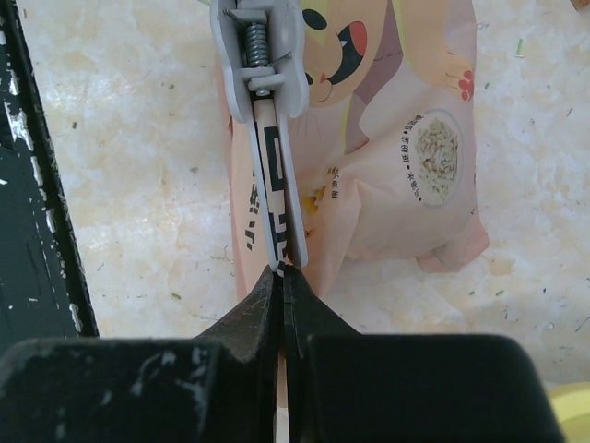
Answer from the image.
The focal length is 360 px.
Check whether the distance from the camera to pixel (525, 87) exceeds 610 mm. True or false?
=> false
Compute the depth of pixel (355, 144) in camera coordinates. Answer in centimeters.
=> 19.1 cm
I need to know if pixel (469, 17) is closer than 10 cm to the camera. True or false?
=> false
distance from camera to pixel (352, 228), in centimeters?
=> 17.4 cm
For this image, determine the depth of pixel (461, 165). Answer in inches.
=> 7.8 in
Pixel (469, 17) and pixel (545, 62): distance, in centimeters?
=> 10.3 cm
